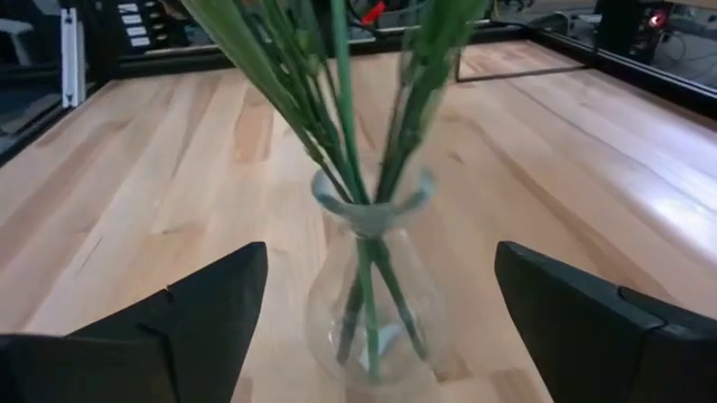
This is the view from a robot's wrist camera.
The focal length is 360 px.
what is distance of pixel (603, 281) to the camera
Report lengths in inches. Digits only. 3.1
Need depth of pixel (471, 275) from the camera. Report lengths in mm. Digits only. 225
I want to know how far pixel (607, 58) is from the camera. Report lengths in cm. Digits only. 49.4
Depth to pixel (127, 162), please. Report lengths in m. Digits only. 0.361
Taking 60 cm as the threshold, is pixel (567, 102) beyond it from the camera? no
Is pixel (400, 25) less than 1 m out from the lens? yes
